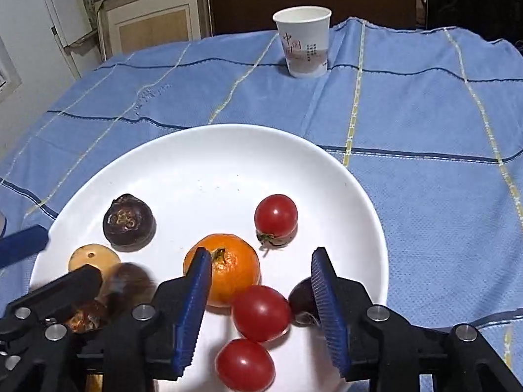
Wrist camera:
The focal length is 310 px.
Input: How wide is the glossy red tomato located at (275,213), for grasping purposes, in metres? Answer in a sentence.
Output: The width of the glossy red tomato located at (275,213) is 0.028 m.
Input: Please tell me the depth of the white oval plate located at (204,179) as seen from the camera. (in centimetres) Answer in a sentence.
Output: In this image, the depth of the white oval plate located at (204,179) is roughly 25.4 cm.
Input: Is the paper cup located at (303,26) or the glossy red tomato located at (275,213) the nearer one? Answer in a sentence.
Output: Between the paper cup located at (303,26) and the glossy red tomato located at (275,213), the lens is nearest to the glossy red tomato.
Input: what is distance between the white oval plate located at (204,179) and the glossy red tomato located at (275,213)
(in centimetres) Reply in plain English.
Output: Straight-line distance, the white oval plate located at (204,179) to the glossy red tomato located at (275,213): 8.6 cm.
